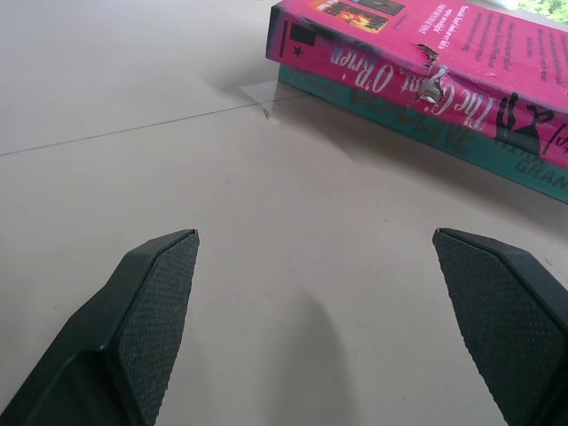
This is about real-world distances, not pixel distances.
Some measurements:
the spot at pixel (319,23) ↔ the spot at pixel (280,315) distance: 16.3cm.
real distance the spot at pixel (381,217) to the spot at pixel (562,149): 10.2cm.
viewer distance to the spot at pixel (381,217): 16.8cm.
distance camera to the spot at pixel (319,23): 19.7cm.
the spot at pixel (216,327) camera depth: 11.8cm.
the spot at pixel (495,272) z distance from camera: 7.4cm.
